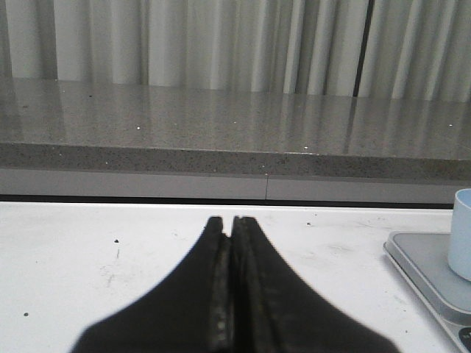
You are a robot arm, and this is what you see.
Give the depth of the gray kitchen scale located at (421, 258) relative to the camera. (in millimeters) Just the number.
421
